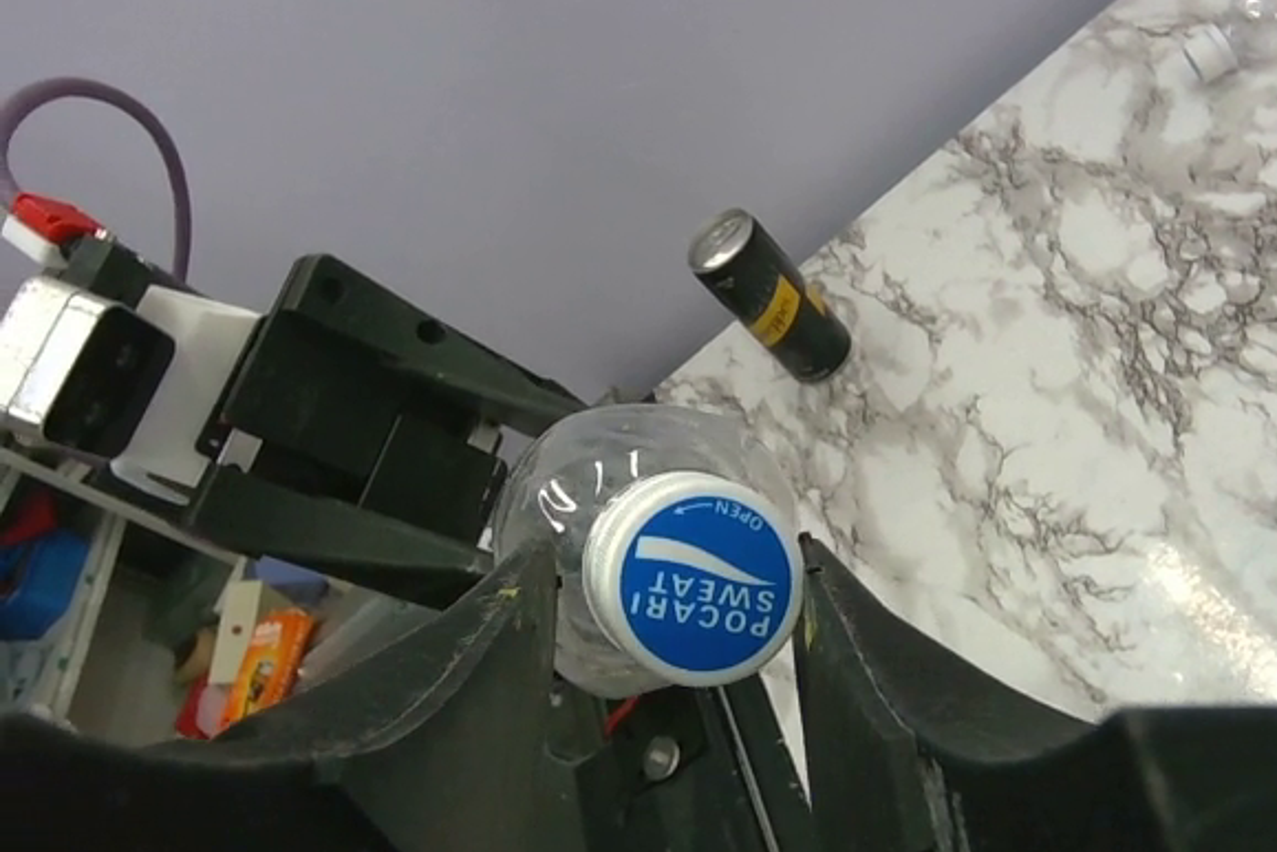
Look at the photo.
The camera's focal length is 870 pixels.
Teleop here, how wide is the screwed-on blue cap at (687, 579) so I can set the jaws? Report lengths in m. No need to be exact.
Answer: 0.03 m
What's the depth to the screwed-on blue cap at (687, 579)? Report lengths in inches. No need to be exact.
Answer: 5 in
